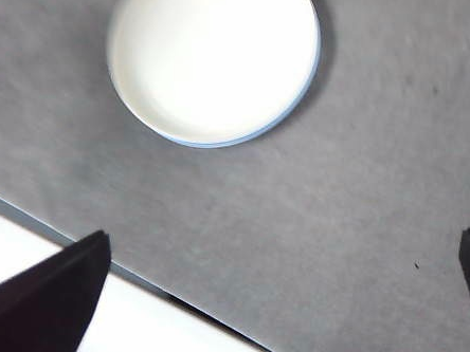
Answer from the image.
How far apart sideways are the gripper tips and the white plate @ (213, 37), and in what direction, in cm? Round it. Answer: Left 7 centimeters
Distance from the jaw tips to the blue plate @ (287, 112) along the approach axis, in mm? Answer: 303 millimeters
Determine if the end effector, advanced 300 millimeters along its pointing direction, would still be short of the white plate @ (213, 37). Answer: Yes
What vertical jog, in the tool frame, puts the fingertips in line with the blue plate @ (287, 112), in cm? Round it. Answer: Down 7 centimeters
